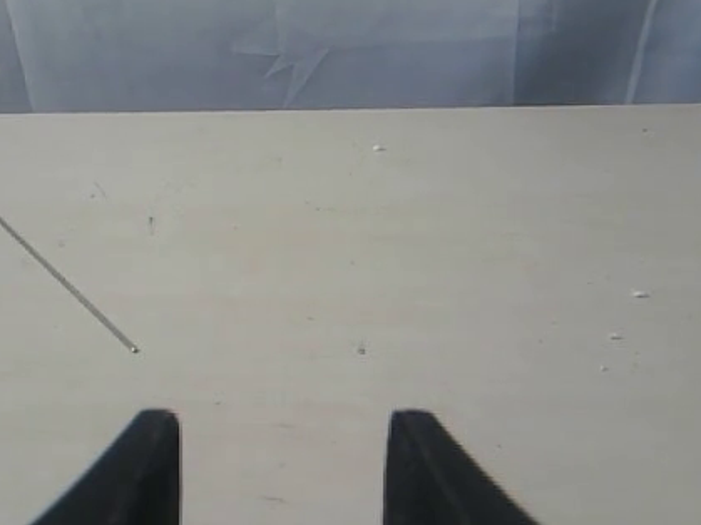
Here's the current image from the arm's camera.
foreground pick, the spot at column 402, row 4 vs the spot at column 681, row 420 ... The spot at column 681, row 420
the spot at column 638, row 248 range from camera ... 20.3 in
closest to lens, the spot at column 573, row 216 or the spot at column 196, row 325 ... The spot at column 196, row 325
